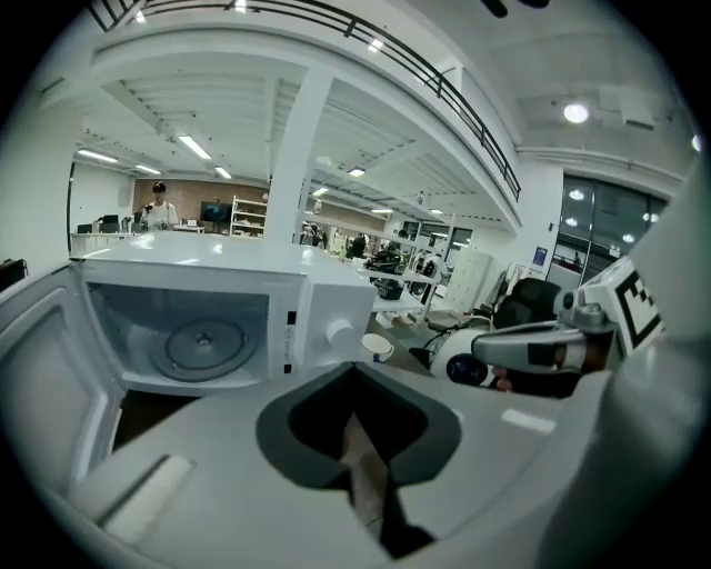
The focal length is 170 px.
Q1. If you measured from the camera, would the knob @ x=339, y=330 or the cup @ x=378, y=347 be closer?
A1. knob

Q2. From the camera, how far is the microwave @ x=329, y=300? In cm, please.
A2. 19.9

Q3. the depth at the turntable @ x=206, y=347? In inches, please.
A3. 10.2

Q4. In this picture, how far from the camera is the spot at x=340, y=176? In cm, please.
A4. 121.0

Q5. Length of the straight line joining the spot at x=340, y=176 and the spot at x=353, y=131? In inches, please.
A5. 56.4

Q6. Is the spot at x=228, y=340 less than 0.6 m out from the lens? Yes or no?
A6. Yes

